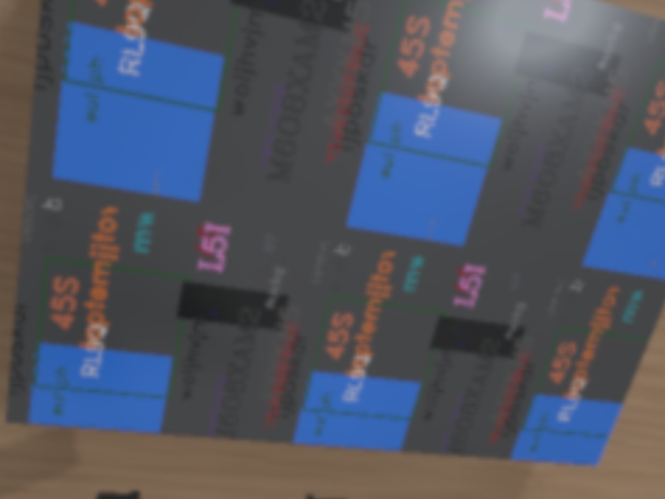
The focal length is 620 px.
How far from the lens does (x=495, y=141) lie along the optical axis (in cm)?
18.9

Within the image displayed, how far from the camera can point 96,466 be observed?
0.191m

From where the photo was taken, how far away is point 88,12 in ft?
0.472

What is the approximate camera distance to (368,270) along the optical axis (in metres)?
0.183

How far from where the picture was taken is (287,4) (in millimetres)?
161

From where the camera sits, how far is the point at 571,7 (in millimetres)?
188

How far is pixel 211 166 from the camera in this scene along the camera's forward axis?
161 millimetres

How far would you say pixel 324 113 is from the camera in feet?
0.555

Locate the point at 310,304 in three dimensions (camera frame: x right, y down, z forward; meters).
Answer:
(-0.007, 0.016, 0.179)

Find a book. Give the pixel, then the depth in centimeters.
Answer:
(343, 183), 17.5 centimeters
